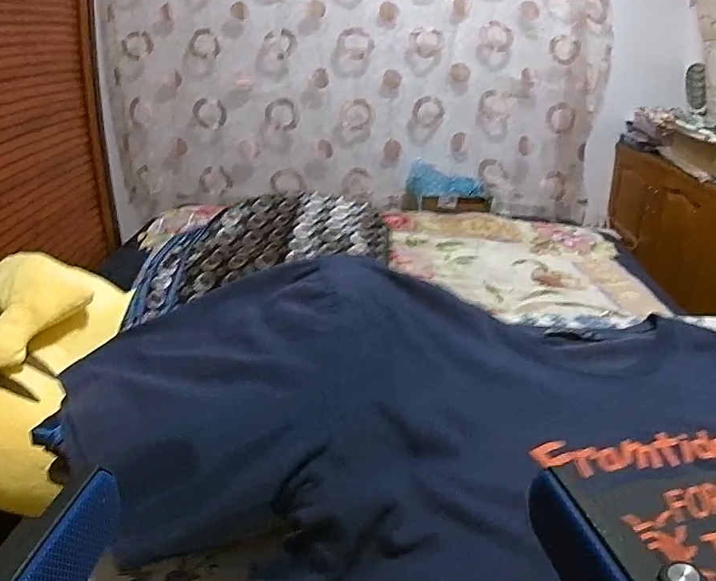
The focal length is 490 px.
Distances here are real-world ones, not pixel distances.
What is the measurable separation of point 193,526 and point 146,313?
0.662ft

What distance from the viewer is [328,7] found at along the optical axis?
1.827m

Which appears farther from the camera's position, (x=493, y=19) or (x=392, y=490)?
(x=493, y=19)

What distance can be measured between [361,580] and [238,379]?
0.125 m

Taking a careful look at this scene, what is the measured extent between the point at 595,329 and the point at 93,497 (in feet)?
1.450

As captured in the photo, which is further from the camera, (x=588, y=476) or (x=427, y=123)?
(x=427, y=123)

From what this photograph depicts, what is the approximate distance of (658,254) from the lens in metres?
1.791

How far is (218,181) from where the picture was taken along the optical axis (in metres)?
2.136

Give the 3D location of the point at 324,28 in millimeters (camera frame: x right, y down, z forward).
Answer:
(-121, -1107, 1865)

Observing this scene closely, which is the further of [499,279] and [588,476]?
[499,279]

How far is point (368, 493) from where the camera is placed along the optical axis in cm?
21.7

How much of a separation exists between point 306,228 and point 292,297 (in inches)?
3.88

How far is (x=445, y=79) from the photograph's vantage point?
1959 mm

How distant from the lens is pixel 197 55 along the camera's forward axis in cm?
189.1

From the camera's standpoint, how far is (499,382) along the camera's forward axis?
1.131ft

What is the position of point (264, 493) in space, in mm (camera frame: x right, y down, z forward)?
(-41, 89, 200)

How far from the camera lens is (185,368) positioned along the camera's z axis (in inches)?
10.75

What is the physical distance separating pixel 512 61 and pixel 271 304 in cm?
201.6

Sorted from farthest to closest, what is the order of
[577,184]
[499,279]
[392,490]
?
[577,184] → [499,279] → [392,490]

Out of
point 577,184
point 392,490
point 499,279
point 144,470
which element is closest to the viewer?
point 144,470

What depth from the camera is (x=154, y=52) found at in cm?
187.3

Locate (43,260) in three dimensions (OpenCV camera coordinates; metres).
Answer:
(-0.420, -0.050, 0.568)

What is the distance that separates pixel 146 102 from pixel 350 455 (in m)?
2.196
